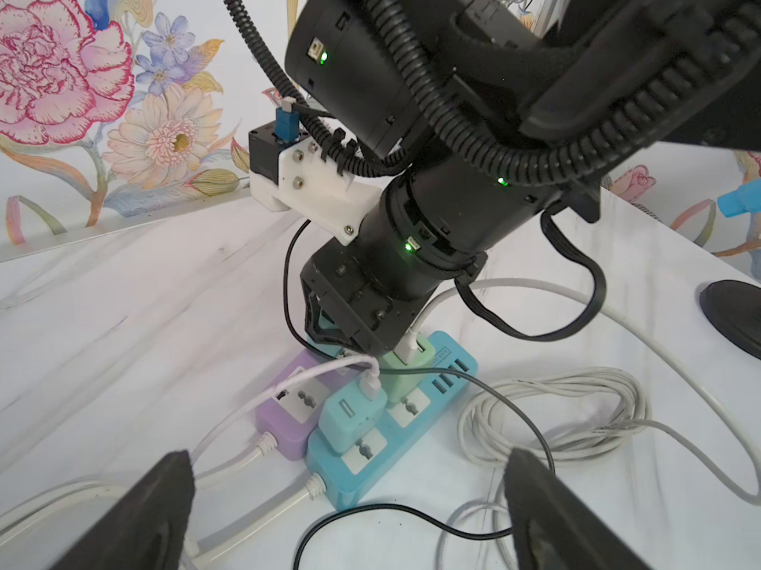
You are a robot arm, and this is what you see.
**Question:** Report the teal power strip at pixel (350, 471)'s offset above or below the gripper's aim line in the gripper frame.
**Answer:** down: 0.155 m

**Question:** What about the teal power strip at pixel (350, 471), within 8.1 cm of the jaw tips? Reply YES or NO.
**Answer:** NO

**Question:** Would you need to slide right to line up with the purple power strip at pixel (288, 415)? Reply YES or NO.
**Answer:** NO

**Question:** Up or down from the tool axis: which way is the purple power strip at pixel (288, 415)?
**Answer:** down

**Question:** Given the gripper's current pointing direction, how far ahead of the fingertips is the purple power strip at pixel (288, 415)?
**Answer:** 0.144 m

